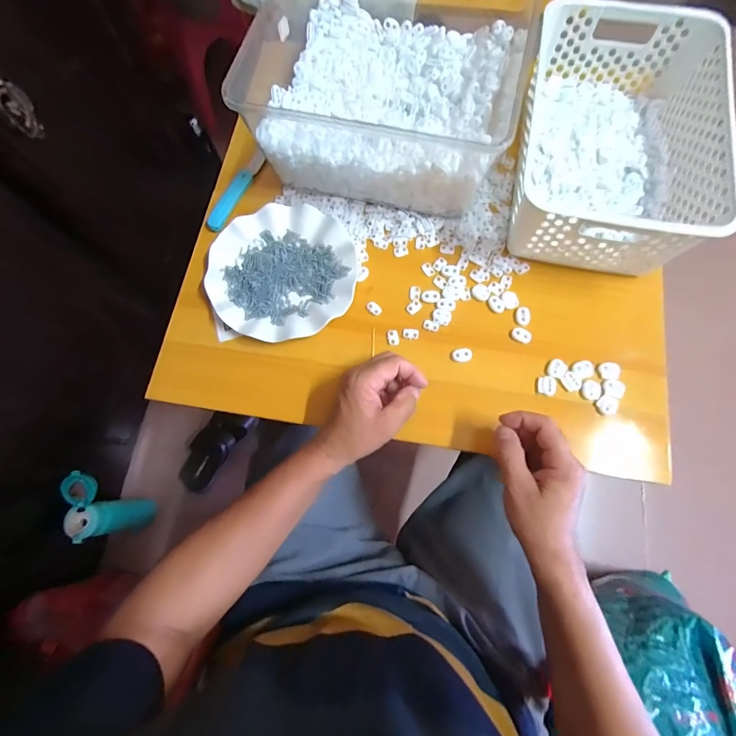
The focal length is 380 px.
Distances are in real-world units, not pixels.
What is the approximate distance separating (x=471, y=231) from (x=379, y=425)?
0.290m

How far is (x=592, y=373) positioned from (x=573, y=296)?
99mm

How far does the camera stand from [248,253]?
1.621 feet

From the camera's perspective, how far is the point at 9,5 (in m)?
0.478

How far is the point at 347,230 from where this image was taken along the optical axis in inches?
19.72

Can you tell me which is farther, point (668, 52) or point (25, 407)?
point (25, 407)

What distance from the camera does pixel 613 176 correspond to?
1.544ft

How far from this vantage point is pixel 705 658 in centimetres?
57.5

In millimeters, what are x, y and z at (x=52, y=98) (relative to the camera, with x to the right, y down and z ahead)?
(-451, -386, 549)

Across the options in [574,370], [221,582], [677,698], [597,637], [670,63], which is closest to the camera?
[597,637]

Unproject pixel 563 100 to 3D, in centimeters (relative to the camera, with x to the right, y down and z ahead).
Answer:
(26.0, -35.6, 51.1)

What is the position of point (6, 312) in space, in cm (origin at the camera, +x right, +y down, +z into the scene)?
(-50.8, -7.8, 53.8)

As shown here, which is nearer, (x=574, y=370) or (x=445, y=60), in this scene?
(x=574, y=370)

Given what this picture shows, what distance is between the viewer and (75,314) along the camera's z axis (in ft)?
2.154

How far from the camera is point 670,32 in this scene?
464 millimetres

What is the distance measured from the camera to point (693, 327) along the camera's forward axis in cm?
130.4

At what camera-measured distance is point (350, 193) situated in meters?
0.497

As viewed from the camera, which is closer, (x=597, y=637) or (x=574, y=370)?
(x=597, y=637)

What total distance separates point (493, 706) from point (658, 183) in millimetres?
596

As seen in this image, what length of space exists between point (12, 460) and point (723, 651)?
46.31 inches

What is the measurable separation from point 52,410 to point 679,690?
108.8 cm

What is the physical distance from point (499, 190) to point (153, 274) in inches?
27.35

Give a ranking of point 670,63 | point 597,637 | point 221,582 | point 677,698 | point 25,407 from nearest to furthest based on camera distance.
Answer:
1. point 597,637
2. point 221,582
3. point 670,63
4. point 677,698
5. point 25,407
